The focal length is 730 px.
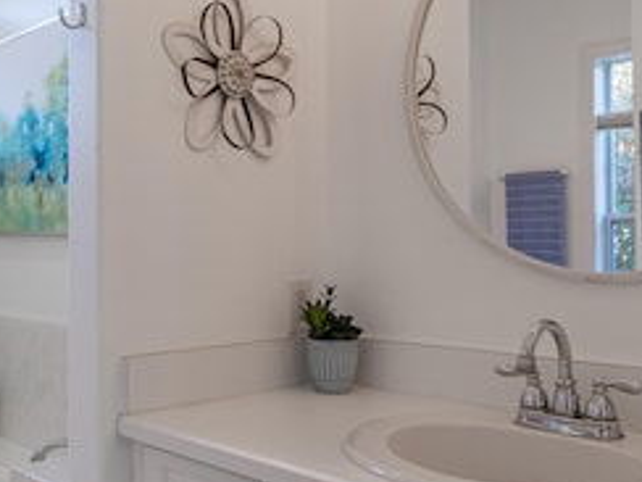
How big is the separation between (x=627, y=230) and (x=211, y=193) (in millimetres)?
773

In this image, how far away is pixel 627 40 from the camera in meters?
1.46

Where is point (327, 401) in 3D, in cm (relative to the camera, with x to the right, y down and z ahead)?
(0, 34, 156)

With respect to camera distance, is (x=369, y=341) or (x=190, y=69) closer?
(x=190, y=69)

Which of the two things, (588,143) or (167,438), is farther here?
(588,143)

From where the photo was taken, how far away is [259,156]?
1646mm

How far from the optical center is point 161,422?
1.30m

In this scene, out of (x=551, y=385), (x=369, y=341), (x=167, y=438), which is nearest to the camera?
(x=167, y=438)

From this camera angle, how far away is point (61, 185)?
2.33 meters

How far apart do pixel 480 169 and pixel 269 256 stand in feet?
1.56

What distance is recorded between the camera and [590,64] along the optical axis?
1505 mm

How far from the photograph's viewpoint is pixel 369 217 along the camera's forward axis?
5.79 ft

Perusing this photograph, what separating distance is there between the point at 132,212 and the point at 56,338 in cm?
123

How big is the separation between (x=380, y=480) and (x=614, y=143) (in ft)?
2.65

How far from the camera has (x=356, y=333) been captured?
5.42ft

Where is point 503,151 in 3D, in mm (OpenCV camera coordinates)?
(345, -180, 1586)

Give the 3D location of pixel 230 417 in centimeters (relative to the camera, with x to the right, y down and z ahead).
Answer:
(-18, 33, 137)

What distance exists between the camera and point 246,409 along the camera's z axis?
144 centimetres

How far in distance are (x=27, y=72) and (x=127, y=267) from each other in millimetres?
1455

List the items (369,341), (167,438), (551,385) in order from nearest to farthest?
1. (167,438)
2. (551,385)
3. (369,341)

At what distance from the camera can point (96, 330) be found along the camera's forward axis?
4.27 feet

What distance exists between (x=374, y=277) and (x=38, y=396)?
140cm

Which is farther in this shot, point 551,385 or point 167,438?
point 551,385
